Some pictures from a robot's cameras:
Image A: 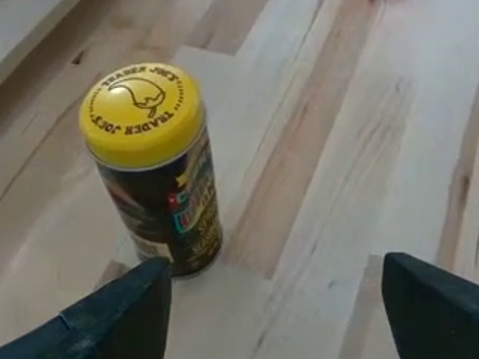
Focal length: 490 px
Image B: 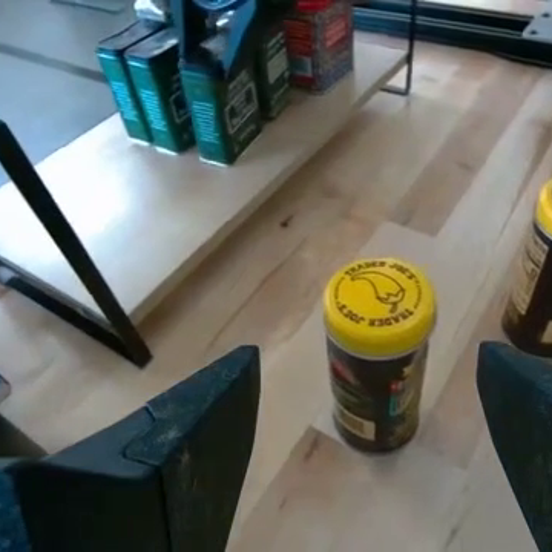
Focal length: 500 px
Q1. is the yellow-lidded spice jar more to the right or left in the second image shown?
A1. right

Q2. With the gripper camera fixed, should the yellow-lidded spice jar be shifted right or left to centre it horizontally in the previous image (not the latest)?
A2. right

